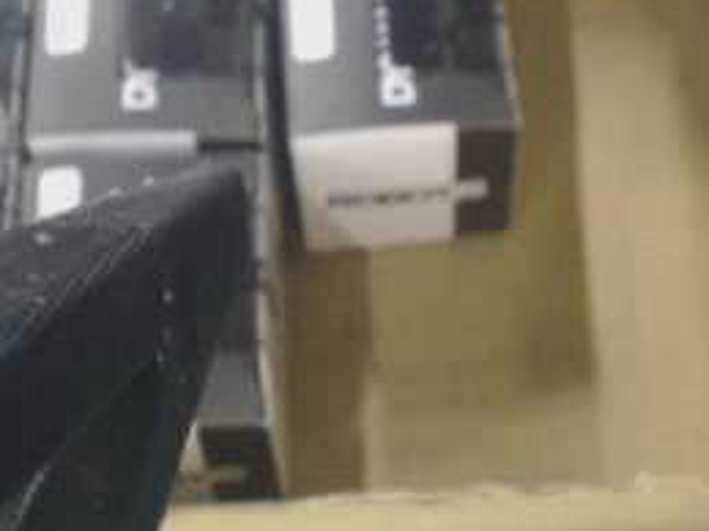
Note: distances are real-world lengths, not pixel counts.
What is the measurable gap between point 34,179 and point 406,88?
77mm

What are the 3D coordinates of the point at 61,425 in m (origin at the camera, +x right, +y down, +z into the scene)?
(-0.019, 0.010, 0.118)

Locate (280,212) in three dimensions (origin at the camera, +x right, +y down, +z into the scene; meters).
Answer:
(-0.016, -0.011, 0.381)

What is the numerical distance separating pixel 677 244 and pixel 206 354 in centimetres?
27.3

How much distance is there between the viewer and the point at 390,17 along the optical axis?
1.235 feet

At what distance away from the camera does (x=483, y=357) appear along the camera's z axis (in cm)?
39.6

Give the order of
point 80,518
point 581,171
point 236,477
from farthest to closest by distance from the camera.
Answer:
point 581,171
point 236,477
point 80,518

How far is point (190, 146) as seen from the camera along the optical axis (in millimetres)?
364

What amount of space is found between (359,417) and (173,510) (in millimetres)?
82

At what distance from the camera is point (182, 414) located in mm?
142

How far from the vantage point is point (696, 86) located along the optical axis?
425mm

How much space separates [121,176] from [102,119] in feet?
0.047

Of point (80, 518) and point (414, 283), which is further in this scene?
point (414, 283)

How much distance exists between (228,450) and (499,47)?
3.98 inches

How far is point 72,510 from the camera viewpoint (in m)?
0.131

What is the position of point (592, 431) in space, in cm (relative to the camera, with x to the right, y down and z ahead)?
(5.2, 3.6, 38.7)

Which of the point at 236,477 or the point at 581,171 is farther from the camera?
the point at 581,171

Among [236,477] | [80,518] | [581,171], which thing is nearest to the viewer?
[80,518]

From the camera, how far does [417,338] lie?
39.9 cm

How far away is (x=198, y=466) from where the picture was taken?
0.350 m

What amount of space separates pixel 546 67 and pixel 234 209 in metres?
0.285

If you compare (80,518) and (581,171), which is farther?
(581,171)

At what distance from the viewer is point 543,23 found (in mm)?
435
